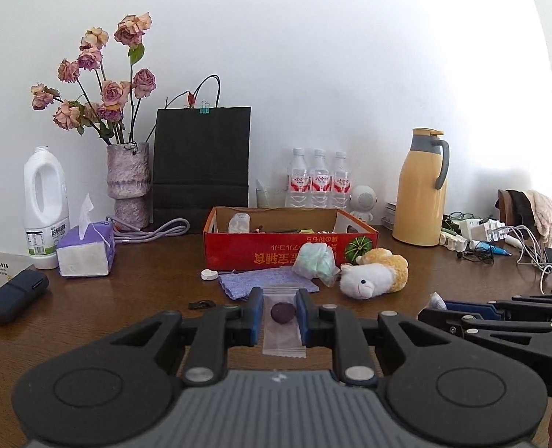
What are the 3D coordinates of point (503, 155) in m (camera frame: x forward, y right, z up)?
(0.864, 0.997, 0.304)

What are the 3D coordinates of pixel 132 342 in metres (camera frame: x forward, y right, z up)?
(0.077, -0.048, -0.040)

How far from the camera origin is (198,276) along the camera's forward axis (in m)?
0.462

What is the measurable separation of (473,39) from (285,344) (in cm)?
132.1

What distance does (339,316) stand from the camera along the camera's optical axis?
0.305ft

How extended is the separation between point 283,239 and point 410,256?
325 mm

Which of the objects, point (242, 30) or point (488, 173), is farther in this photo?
point (488, 173)

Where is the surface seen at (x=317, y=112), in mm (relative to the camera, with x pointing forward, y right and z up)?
(770, 123, 335)

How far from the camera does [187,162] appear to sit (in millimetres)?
665

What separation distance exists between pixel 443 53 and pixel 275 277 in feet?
3.319

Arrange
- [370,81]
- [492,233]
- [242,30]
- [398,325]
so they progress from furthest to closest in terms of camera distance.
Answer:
[370,81] > [242,30] > [492,233] > [398,325]

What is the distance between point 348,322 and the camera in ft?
0.288

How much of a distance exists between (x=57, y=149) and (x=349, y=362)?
1.021m

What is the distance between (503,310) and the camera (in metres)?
0.141

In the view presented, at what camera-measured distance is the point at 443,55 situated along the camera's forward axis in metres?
0.742

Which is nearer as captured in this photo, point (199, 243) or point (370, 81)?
point (199, 243)

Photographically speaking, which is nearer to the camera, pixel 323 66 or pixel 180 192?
pixel 180 192

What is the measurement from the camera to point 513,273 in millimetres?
475

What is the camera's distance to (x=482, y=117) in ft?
2.673

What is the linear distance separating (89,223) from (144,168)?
269mm

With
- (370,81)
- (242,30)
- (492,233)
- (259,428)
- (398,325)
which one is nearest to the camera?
(259,428)

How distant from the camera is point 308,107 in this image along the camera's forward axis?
2.506 feet

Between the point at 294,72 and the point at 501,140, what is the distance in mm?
931
